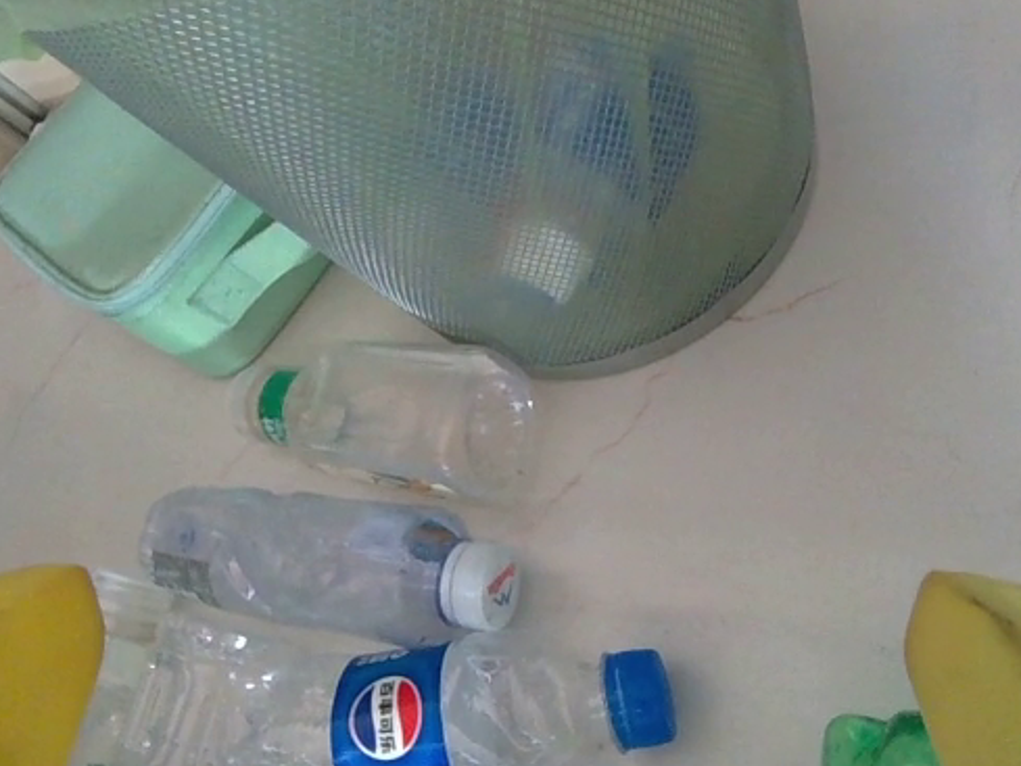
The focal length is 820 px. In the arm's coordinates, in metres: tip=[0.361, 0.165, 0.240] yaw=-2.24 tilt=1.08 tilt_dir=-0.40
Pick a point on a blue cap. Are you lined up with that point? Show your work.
Blue cap: at (637, 693)
Going straight down, the gripper lands at: (804, 743)
Gap right in the image ≈ -0.045 m
Gap up in the image ≈ 0.014 m
Image right, in the arm's axes = (cos(yaw), sin(yaw)) = (cos(-2.24), sin(-2.24)) = (-0.620, -0.784)
Image up, in the arm's axes = (-sin(yaw), cos(yaw)) = (0.784, -0.620)
Move = gap right · image right + gap up · image up = -0.045 · (-0.620, -0.784) + 0.014 · (0.784, -0.620) = (0.039, 0.027) m
New position = tip + move = (0.361, 0.165) + (0.039, 0.027) = (0.400, 0.192) m
Length of the move = √(0.039² + 0.027²) = 0.047 m
Lined up (within 0.02 m)? 0.047 ≥ 0.02, so no
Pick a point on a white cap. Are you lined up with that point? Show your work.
White cap: at (481, 572)
Going straight down, the gripper lands at: (804, 743)
Gap right in the image ≈ -0.099 m
Gap up in the image ≈ 0.057 m
Image right, in the arm's axes = (cos(yaw), sin(yaw)) = (cos(-2.24), sin(-2.24)) = (-0.620, -0.784)
Image up, in the arm's axes = (-sin(yaw), cos(yaw)) = (0.784, -0.620)
Move = gap right · image right + gap up · image up = -0.099 · (-0.620, -0.784) + 0.057 · (0.784, -0.620) = (0.106, 0.042) m
New position = tip + move = (0.361, 0.165) + (0.106, 0.042) = (0.467, 0.207) m
Length of the move = √(0.106² + 0.042²) = 0.114 m
Lined up (within 0.02 m)? 0.114 ≥ 0.02, so no
